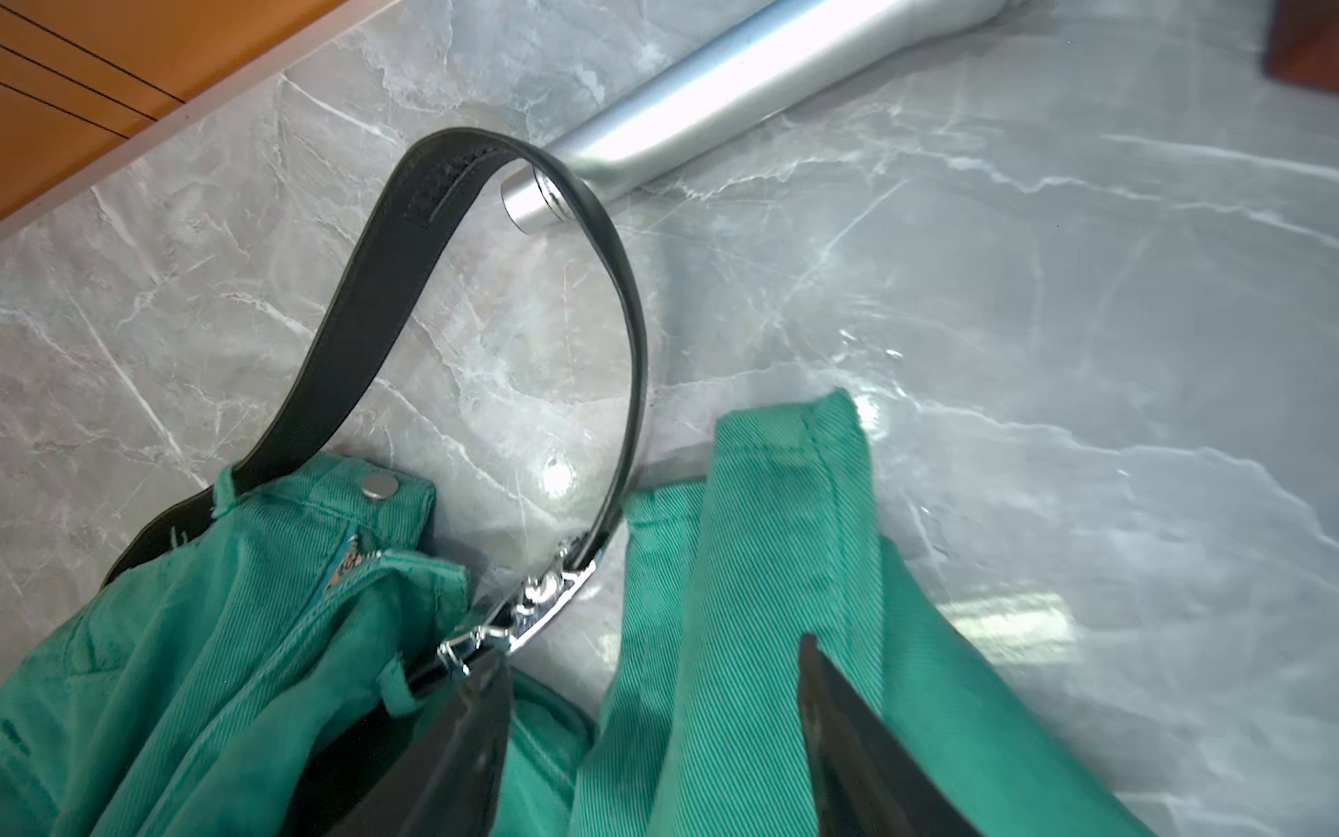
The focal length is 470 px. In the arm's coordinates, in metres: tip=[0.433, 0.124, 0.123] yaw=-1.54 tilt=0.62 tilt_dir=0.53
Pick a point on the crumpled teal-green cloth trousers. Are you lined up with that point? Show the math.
Crumpled teal-green cloth trousers: at (217, 653)
Going straight down, the gripper lands at: (716, 593)
Offset right in the picture: about -0.193 m
Offset up in the picture: about -0.035 m
Picture right, in the arm's axes = (cos(yaw), sin(yaw)) = (cos(-1.54), sin(-1.54)) = (0.031, -1.000)
Picture up, in the arm's axes = (-sin(yaw), cos(yaw)) = (1.000, 0.031)
Move = offset right * picture right + offset up * picture up = -0.193 * (0.031, -1.000) + (-0.035) * (1.000, 0.031) = (-0.041, 0.192) m
New position = tip + move = (0.433, 0.124) + (-0.041, 0.192) = (0.392, 0.316) m
Length of the move = sqrt((-0.041)^2 + 0.192^2) = 0.196 m
Lined up (within 0.02 m)? 0.196 >= 0.02, so no
